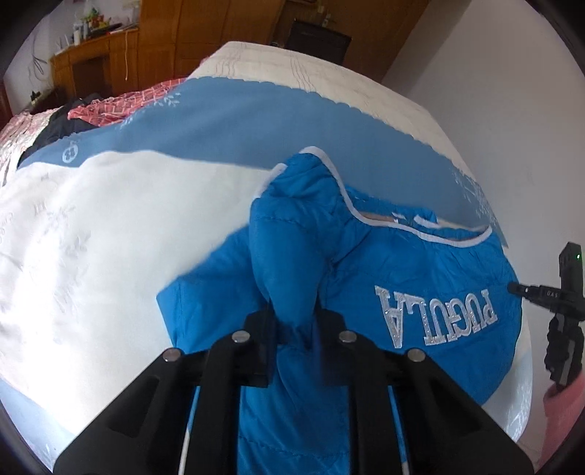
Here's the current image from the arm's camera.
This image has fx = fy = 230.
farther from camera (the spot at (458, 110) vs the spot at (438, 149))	The spot at (458, 110).
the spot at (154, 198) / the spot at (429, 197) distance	43.0 centimeters.
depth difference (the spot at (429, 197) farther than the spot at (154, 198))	17.0 centimeters.
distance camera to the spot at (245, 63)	43.4 centimeters.
